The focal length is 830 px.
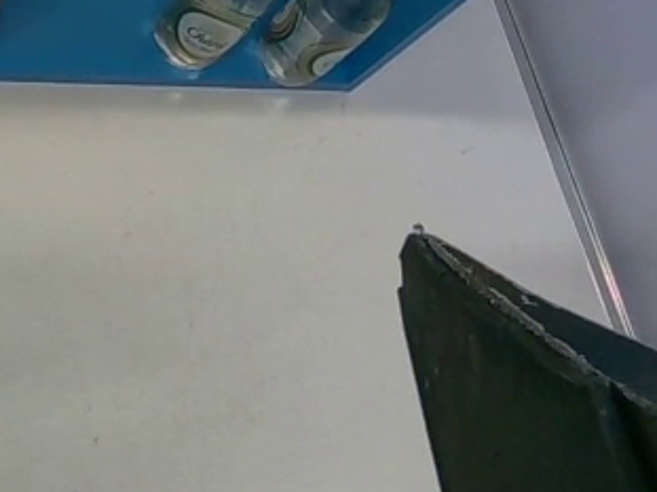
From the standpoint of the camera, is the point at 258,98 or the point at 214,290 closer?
the point at 214,290

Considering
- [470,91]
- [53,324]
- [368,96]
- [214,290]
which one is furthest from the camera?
[470,91]

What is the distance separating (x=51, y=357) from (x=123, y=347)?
5.2 centimetres

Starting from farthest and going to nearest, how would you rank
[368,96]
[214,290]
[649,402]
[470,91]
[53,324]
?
[470,91]
[368,96]
[214,290]
[53,324]
[649,402]

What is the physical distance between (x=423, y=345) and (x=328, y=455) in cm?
51.3

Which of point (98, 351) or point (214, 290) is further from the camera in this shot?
point (214, 290)

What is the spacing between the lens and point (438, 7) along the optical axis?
26.20 inches

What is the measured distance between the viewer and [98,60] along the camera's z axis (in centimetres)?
61.3

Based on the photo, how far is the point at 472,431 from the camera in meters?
0.12

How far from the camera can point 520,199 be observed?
86.6 cm

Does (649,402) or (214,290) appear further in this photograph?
(214,290)

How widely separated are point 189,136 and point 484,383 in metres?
0.56

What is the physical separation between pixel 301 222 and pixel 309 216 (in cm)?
1.2

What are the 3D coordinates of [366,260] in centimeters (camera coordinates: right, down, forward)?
(3.0, 1.1, 71.9)

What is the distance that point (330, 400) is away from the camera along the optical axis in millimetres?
653

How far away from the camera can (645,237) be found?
3.056ft

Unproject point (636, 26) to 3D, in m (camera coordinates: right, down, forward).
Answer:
(0.326, -0.236, 0.917)

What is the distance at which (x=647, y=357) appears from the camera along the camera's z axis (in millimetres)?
99

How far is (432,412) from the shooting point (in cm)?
13.9

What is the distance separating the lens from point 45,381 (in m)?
0.53

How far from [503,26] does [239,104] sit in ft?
1.33

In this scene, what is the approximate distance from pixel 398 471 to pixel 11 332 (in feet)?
1.04

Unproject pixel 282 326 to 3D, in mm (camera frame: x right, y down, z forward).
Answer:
(-37, 61, 648)
